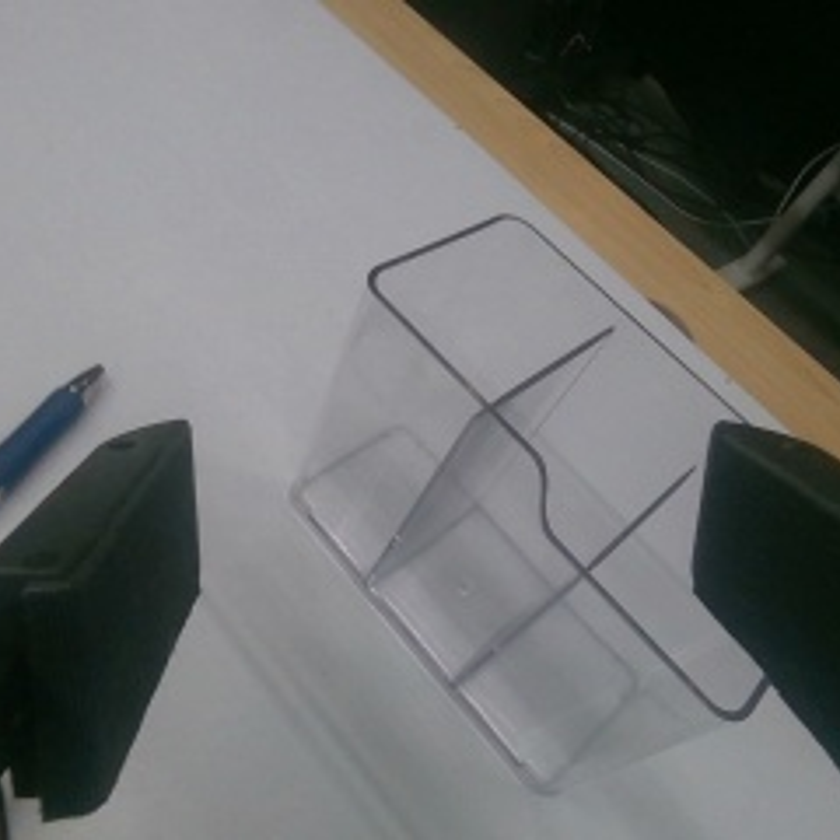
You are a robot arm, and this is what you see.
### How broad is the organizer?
The real-world width of the organizer is close to 12.1cm.

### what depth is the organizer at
Seen from the camera, the organizer lies at a depth of 17.8cm.

